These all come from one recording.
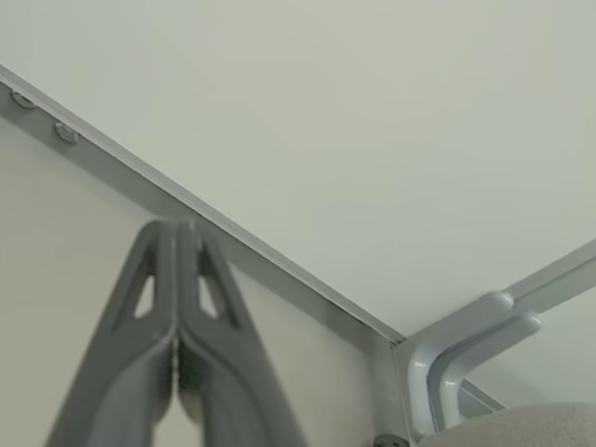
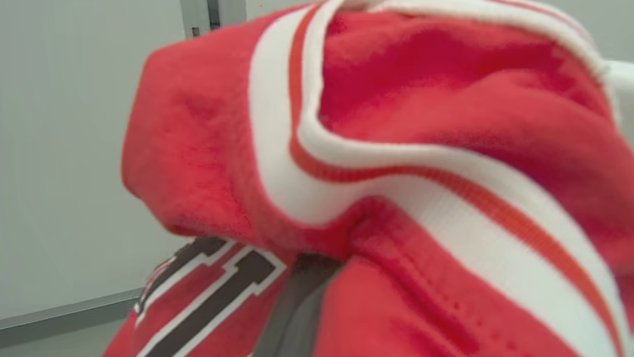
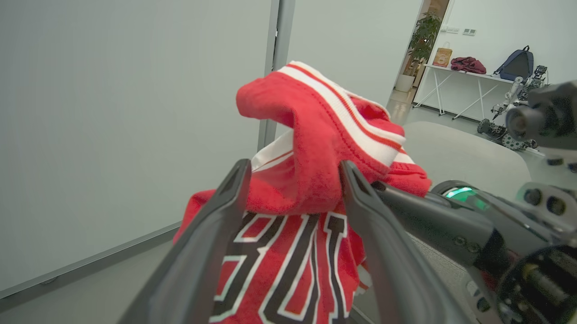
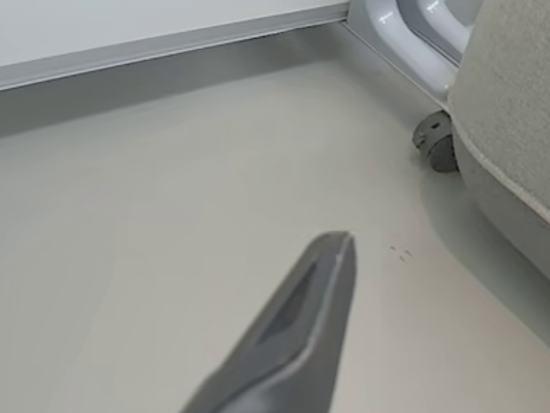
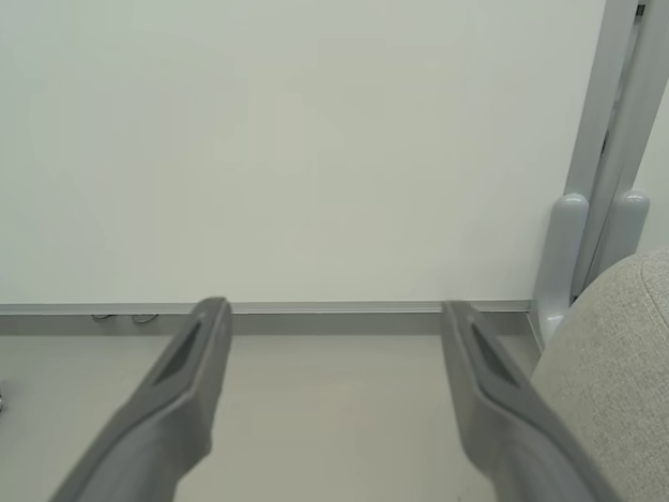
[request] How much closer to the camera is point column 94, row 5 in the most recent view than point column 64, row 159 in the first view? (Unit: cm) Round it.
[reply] 24cm
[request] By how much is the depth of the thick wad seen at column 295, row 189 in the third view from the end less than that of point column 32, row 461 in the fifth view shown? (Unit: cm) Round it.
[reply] 51cm
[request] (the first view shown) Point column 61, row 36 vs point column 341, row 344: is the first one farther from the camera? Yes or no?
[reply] No
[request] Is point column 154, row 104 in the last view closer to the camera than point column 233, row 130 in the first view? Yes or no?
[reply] Yes
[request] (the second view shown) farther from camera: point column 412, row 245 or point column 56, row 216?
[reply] Point column 56, row 216
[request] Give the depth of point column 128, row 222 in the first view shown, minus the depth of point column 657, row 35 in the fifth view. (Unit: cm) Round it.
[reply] 26cm
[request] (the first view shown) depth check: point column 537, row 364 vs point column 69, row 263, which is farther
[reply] Point column 537, row 364
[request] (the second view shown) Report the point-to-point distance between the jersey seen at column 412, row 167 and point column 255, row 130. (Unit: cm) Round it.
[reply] 3cm
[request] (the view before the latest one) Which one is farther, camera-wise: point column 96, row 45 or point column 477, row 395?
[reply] Point column 96, row 45
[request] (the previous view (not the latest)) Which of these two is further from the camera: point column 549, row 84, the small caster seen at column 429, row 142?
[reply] The small caster seen at column 429, row 142
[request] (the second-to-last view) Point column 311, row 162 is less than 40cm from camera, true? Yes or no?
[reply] No
